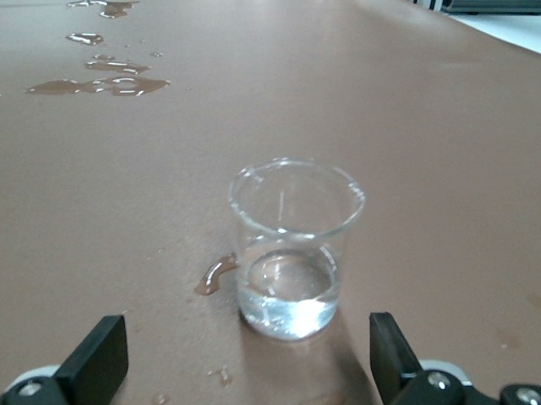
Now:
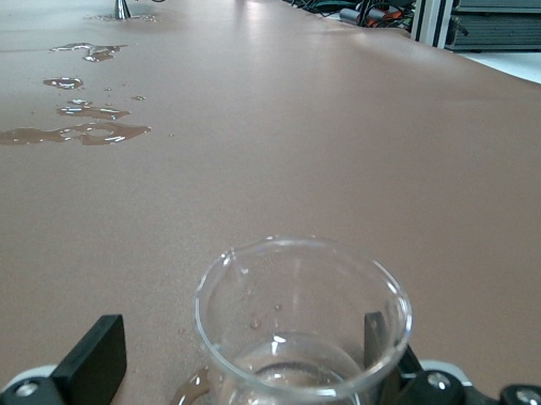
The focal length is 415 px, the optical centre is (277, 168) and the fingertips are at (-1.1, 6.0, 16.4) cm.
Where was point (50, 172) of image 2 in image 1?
[90, 118]
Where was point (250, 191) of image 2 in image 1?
[258, 136]
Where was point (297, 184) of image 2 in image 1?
[297, 131]
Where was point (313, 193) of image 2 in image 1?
[310, 139]
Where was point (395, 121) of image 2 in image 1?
[385, 80]
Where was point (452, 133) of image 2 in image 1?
[436, 92]
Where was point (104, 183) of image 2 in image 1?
[136, 127]
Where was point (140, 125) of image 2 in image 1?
[160, 79]
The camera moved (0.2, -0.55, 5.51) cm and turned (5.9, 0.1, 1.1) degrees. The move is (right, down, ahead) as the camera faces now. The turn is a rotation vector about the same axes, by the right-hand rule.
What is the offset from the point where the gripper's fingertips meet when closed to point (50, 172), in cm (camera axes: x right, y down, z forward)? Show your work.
In image 1: (90, 118)
Lens distortion: small
Without the rotation = (90, 118) rotated by (-5.9, -0.1, -1.1) degrees = (90, 165)
Shift in x = 90 - 50 = 40 px
Pixels from centre = 90 - 277 = -187 px
Depth = (focal length * move right - pixels from centre * move ahead) / shift = (415 * 0.2 - (-187) * 5.51) / 40 = (83 - (-1030.37)) / 40 = 1113.37 / 40 = 27.8 cm
Right of the camera = (x - centre x) * depth / focal length = (50 - 277) * 27.8 / 415 = -15.2 cm
Down from the camera = (y - centre y) * depth / focal length = (172 - 168) * 27.8 / 415 = 0.3 cm
Offset = (right, down, depth) - fingertips = (-15.2, 0.3, 27.8) - (-1.1, 6.0, 16.4) = (-14.1, -5.7, 11.4) cm
Between the fingers? no
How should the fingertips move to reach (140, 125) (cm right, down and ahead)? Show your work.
In image 1: (160, 79)
Lens distortion: small
Without the rotation = (160, 79) rotated by (-5.9, -0.1, -1.1) degrees = (160, 125)
Shift in x = 160 - 140 = 20 px
Pixels from centre = 160 - 277 = -117 px
Depth = (focal length * move right - pixels from centre * move ahead) / shift = (415 * 0.2 - (-117) * 5.51) / 20 = (83 - (-644.67)) / 20 = 727.67 / 20 = 36.4 cm
Right of the camera = (x - centre x) * depth / focal length = (140 - 277) * 36.4 / 415 = -12.0 cm
Down from the camera = (y - centre y) * depth / focal length = (125 - 168) * 36.4 / 415 = -3.8 cm
Offset = (right, down, depth) - fingertips = (-12.0, -3.8, 36.4) - (-1.1, 6.0, 16.4) = (-10.9, -9.8, 20.0) cm
Between the fingers? no
